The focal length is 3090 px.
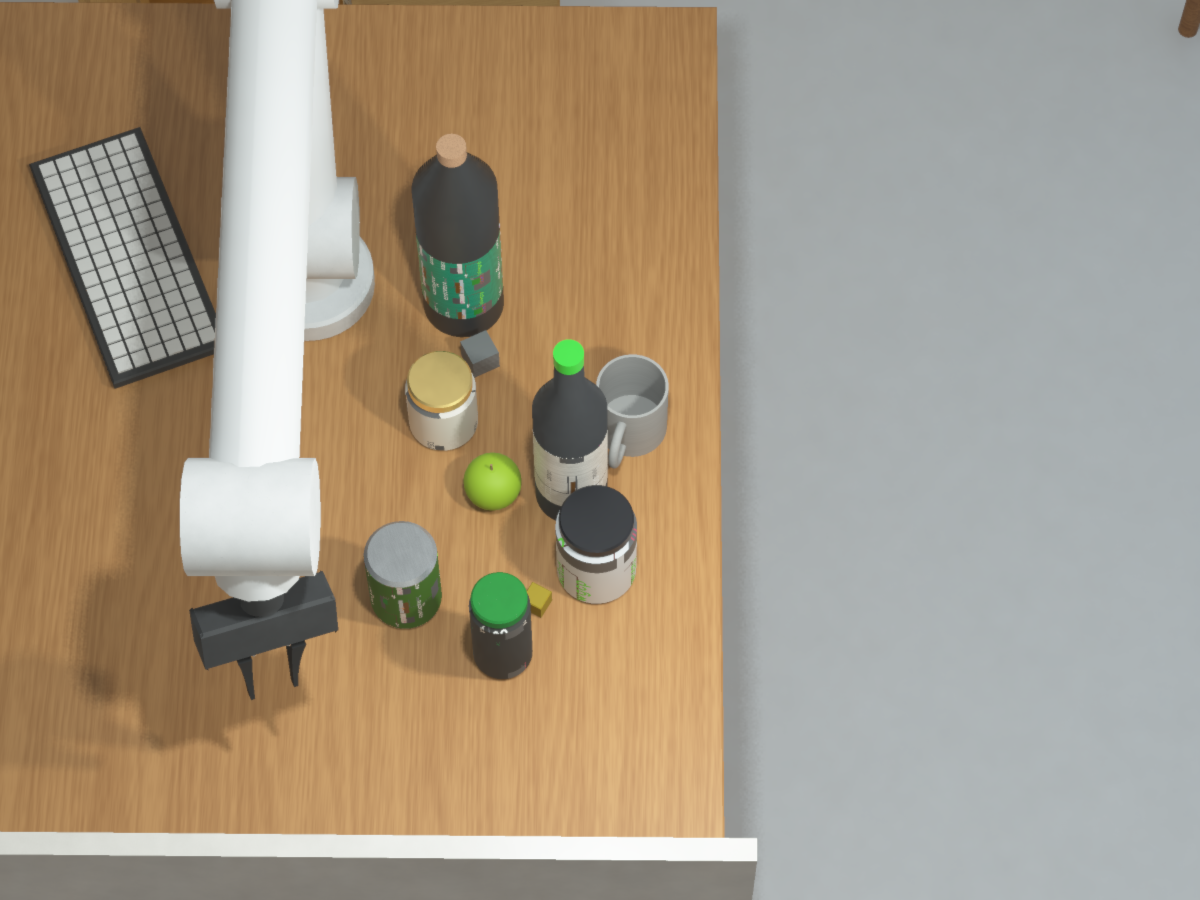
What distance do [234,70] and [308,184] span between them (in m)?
0.13

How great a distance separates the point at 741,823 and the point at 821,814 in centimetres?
10.2

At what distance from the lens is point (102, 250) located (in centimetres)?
338.1

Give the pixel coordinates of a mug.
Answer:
[634, 406]

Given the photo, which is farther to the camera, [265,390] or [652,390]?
[652,390]

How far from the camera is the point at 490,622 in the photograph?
119.74 inches

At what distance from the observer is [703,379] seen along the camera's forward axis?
3.32 metres

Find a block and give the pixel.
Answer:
(539, 599)

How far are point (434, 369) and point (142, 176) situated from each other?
17.65 inches

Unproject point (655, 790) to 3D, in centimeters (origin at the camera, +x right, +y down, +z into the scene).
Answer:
(5.6, 34.2, 310.9)

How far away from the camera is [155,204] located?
340.5 cm

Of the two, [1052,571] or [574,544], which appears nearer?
[574,544]

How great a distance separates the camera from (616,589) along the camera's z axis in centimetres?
317.8

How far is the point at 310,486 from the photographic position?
278.1 centimetres

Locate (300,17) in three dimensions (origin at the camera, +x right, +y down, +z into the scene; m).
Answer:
(-0.287, -0.415, 2.968)

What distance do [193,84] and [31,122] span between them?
186 millimetres

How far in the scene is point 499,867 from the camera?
2.62 meters

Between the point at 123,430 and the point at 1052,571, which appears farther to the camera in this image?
the point at 1052,571

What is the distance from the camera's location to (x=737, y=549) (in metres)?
4.10
